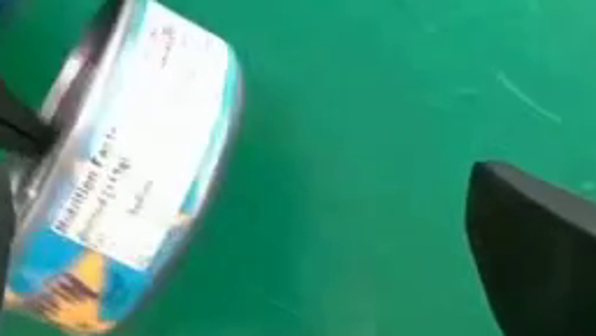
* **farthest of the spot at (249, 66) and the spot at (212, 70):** The spot at (249, 66)
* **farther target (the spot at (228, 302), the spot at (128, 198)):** The spot at (228, 302)
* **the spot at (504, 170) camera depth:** 108 mm
